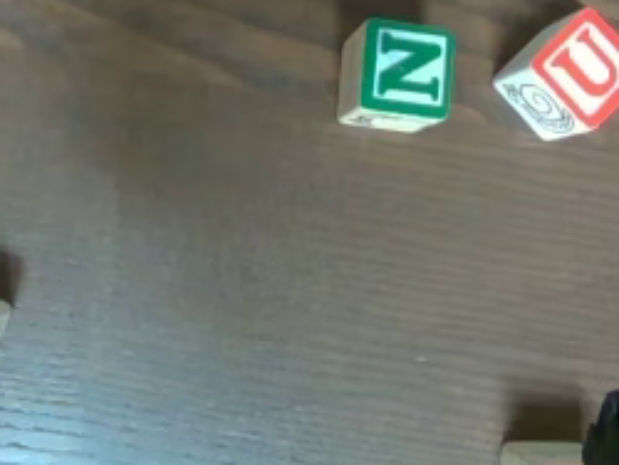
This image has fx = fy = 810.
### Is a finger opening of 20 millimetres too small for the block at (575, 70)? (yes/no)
yes

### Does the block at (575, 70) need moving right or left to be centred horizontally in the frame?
left

